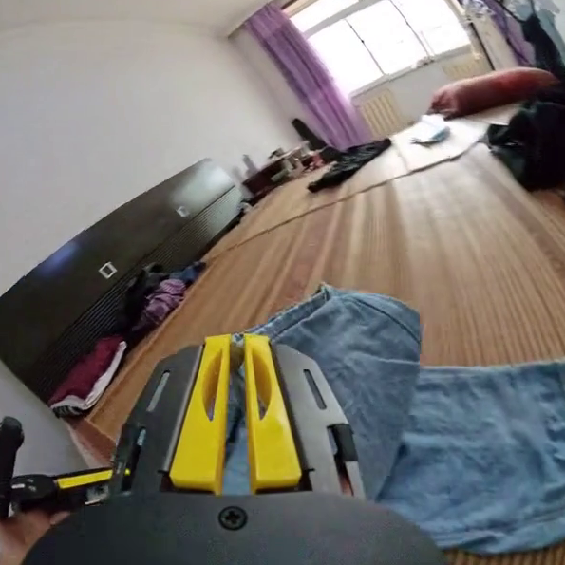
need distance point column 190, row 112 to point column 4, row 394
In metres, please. 2.563 meters
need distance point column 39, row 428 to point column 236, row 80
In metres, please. 3.997 meters
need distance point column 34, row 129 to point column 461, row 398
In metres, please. 2.124 meters
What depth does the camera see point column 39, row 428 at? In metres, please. 0.813 meters
